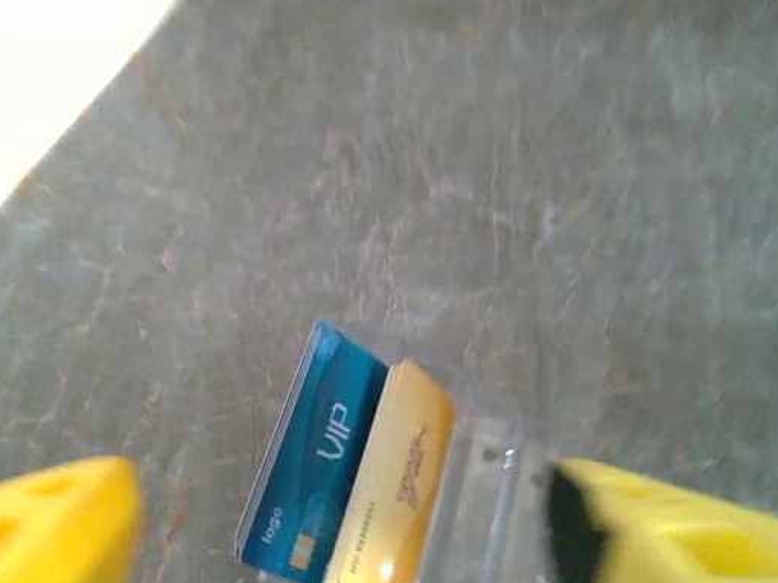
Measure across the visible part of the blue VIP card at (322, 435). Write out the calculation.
Physical span ≈ 8.7 cm
Edge pixels: (273, 572), (356, 343)
Span in pixels = √((356 − 273)² + (572 − 343)²) = 244 px
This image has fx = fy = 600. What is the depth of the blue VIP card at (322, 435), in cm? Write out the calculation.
Distance from the camera = focal length × physical span ÷ span in pixels = 600 × 8.7 ÷ 244 = 21.4 cm
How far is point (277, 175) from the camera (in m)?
0.420
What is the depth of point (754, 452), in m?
0.284
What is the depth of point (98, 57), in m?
0.491
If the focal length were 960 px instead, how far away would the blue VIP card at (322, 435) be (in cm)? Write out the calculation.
Distance from the camera = focal length × physical span ÷ span in pixels = 960 × 8.7 ÷ 244 = 34.2 cm
